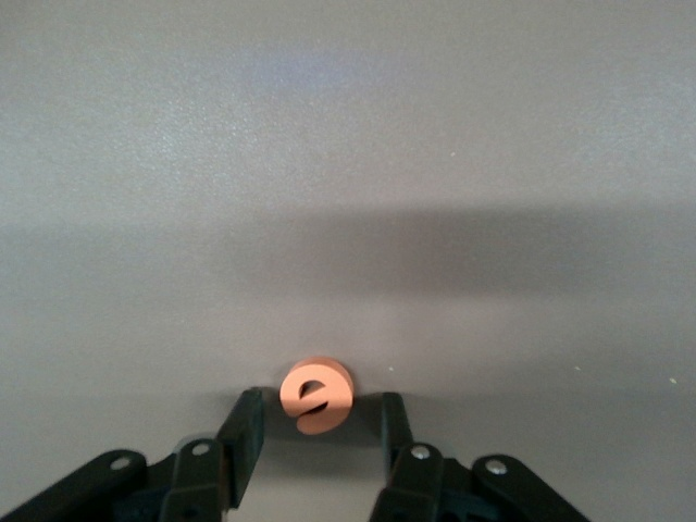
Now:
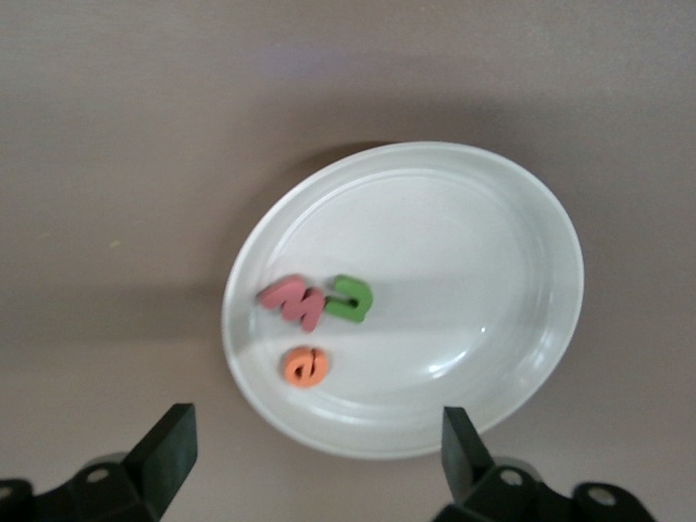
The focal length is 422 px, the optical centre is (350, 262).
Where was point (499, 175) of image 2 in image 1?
out of view
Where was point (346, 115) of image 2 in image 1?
out of view
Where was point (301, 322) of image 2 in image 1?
out of view
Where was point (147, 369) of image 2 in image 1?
out of view
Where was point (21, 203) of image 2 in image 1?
[565, 322]
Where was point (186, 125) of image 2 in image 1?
out of view
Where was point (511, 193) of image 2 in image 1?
out of view
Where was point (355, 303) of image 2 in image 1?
out of view
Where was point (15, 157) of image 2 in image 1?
[579, 258]
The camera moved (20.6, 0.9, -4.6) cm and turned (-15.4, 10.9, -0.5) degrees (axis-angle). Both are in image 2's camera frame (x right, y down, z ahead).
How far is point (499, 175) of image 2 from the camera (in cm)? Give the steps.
In image 1: out of view, so can't triangulate
Depth by eye ≈ 20.4 cm
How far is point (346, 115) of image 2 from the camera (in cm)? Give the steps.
In image 1: out of view, so can't triangulate
Depth by eye ≈ 20.4 cm
